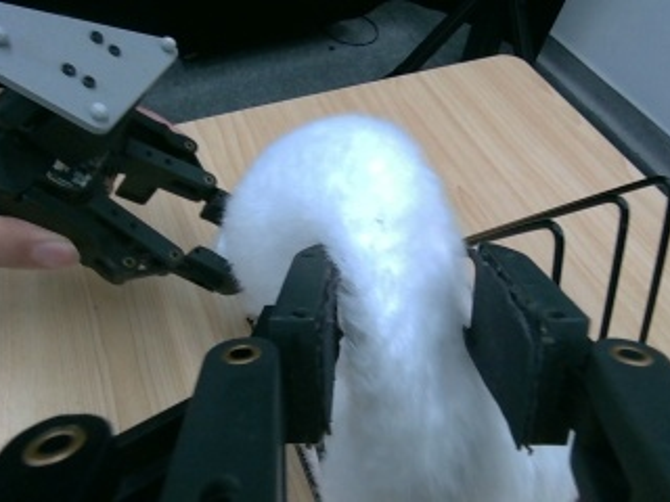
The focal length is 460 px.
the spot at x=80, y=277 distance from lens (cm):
33.2
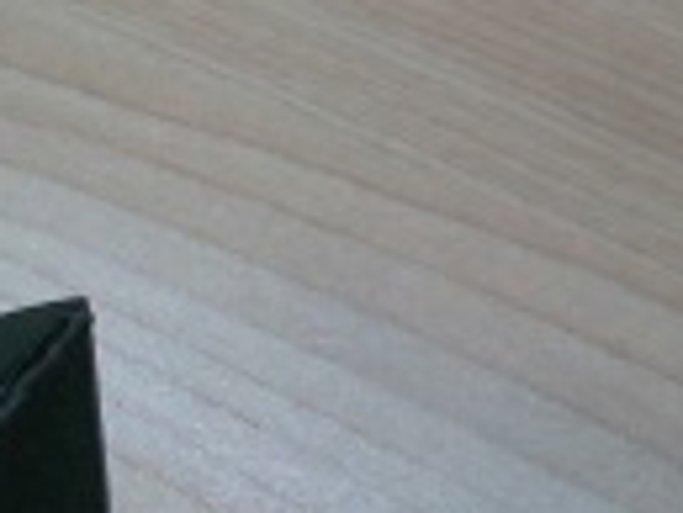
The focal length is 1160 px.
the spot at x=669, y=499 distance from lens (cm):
12.9
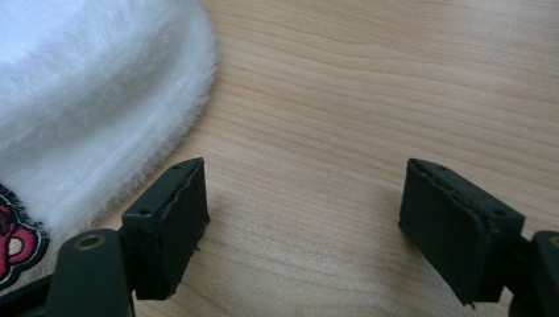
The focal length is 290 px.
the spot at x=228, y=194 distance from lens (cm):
10.6
